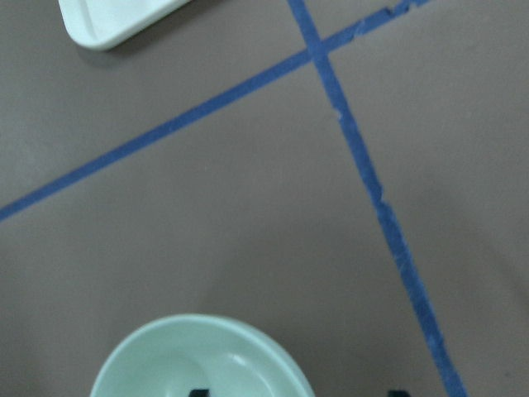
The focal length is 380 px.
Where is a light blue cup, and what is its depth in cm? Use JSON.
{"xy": [178, 355], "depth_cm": 24.0}
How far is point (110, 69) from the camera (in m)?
0.296
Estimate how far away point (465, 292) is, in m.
0.211
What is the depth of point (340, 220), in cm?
23.4
